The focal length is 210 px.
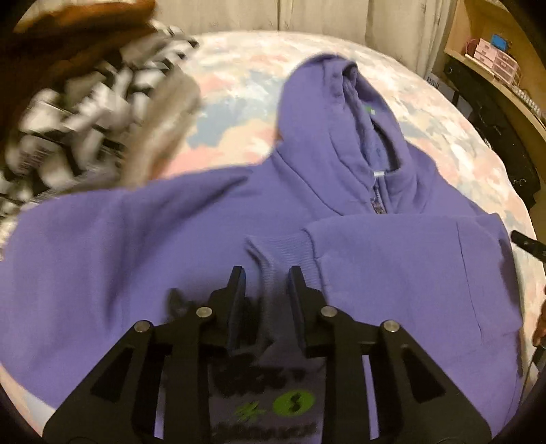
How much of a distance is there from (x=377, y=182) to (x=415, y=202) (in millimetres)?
52

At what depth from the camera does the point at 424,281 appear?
146 millimetres

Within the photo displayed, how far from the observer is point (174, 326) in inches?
2.66

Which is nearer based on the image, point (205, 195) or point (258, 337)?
point (258, 337)

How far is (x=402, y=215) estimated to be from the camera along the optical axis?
0.555 feet

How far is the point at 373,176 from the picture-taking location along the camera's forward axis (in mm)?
190

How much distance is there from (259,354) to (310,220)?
10.2cm

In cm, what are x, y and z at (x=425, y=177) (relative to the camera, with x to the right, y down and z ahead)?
(18.7, -4.8, 19.6)

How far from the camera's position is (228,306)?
0.082m

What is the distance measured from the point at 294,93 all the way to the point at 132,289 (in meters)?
0.276

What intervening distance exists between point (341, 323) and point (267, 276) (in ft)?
0.210

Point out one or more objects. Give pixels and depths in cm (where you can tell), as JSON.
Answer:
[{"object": "bedspread", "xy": [239, 88], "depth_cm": 30.4}, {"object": "zip-front hoodie", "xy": [212, 239], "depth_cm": 14.1}, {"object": "black-and-white patterned garment", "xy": [85, 113]}]

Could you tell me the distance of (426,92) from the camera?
0.470 meters

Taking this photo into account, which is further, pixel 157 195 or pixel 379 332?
pixel 157 195

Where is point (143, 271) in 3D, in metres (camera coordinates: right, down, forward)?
(-0.088, 0.038, 0.127)

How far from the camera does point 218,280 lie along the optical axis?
0.126 metres

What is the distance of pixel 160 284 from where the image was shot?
12.4 centimetres

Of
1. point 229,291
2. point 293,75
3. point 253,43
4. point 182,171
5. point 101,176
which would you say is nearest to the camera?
point 229,291
